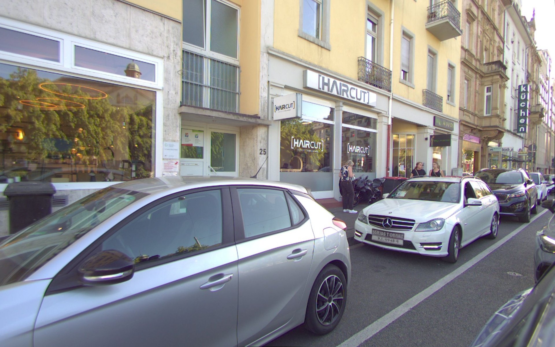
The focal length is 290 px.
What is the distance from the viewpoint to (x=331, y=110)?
10246 millimetres

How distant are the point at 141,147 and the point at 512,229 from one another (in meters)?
9.83

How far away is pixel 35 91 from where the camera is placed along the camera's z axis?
1106cm

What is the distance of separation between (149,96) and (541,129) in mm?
53132

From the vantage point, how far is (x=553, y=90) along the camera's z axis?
5037 centimetres

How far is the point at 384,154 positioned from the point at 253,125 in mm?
6791

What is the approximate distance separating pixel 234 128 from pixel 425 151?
11.6 meters

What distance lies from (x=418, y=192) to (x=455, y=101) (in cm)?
1344

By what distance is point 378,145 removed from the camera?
479 inches

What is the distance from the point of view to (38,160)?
959 centimetres

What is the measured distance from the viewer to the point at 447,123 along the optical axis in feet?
53.6

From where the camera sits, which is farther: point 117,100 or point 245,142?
point 117,100

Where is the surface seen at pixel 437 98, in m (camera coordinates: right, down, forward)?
(8.89, -3.76, 15.62)

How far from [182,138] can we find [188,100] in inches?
36.5

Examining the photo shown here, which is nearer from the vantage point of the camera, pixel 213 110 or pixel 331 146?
pixel 213 110

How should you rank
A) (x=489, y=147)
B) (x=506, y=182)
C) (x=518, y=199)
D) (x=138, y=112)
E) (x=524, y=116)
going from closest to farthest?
(x=138, y=112) < (x=518, y=199) < (x=506, y=182) < (x=489, y=147) < (x=524, y=116)

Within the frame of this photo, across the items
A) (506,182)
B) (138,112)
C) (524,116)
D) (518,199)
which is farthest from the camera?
(524,116)

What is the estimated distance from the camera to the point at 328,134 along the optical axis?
10.2 meters

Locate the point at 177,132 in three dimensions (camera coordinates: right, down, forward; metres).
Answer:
(-2.39, -0.90, 7.12)

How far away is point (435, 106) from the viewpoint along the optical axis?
604 inches

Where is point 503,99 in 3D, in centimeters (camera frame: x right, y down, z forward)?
(1737, -512, 2173)

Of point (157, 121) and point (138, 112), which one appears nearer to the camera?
point (157, 121)

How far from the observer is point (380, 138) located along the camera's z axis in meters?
12.1
